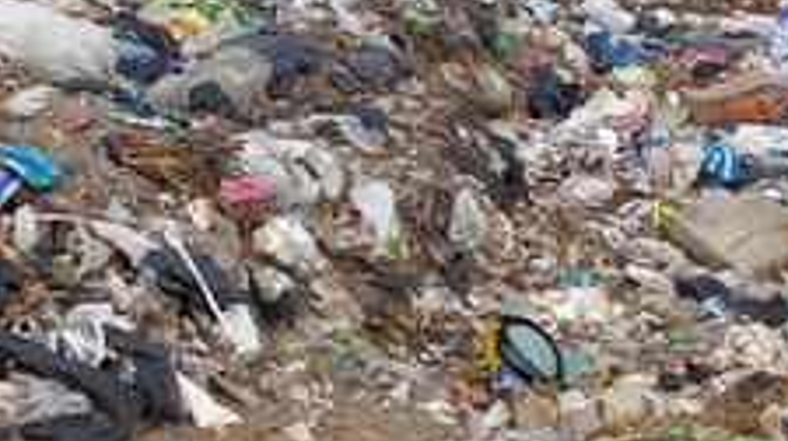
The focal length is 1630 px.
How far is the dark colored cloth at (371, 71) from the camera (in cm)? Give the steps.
Edge pixels: (340, 68), (413, 68)
Real size: about 29.7 cm
Size in the image = 413 - 340 = 73 px
Distance from the camera = focal length * real size / size in the image = 1630 * 29.7 / 73 = 663.2 cm
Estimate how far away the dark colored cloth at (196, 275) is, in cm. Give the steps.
Edge pixels: (161, 244), (245, 304)
Real size: about 29.1 cm
Size in the image = sqrt((245 - 161)^2 + (304 - 244)^2) = 103 px
Distance from the camera = focal length * real size / size in the image = 1630 * 29.1 / 103 = 460.5 cm
